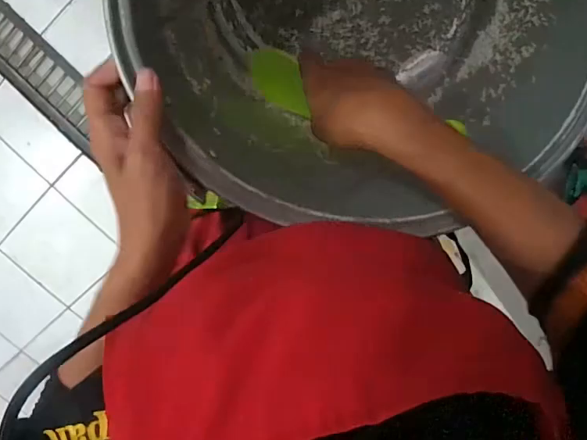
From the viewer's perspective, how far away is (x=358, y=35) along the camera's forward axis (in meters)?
0.53

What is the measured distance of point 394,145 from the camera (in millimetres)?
306

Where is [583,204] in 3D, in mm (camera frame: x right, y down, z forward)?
(457, -23, 649)

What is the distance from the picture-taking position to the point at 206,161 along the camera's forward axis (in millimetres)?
331

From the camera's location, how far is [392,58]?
0.55 m

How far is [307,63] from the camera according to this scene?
0.38 meters

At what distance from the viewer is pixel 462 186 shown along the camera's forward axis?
0.970 ft

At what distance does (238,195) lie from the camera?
33.7 centimetres

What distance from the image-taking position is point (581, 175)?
0.64 meters

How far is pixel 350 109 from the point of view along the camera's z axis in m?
0.32
